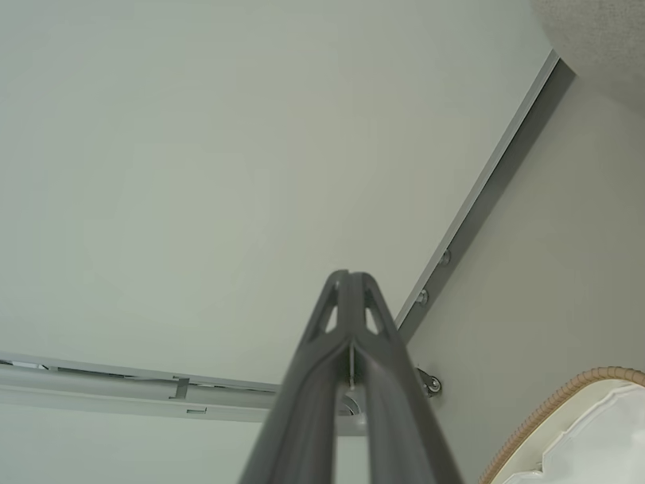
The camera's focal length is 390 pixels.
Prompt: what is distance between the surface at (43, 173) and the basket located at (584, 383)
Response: Approximately 0.731 meters.

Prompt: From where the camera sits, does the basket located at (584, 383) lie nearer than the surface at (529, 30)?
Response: Yes

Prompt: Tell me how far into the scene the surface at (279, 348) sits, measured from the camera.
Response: That's 0.846 meters.

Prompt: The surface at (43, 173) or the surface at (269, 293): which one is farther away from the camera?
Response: The more distant is the surface at (269, 293).

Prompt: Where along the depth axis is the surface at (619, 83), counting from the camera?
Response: Close to 0.271 meters.

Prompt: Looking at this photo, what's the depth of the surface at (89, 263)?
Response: Approximately 0.670 meters.

